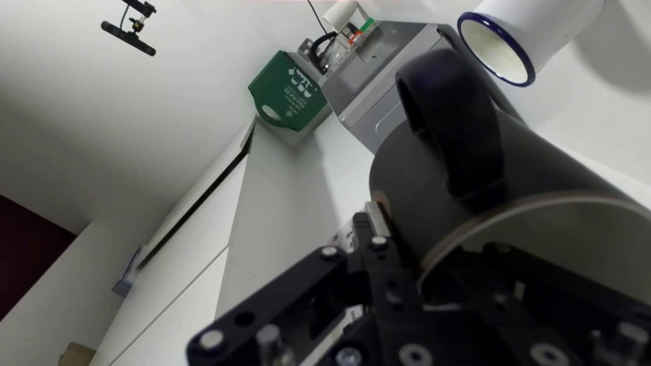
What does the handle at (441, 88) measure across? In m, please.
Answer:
0.02 meters
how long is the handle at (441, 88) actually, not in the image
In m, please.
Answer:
0.05 meters
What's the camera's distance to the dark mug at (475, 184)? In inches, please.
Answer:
5 inches
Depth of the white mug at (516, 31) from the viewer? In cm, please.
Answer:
29 centimeters
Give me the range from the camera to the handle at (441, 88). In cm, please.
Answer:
11 centimeters
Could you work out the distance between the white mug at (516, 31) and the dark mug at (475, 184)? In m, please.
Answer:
0.24 meters
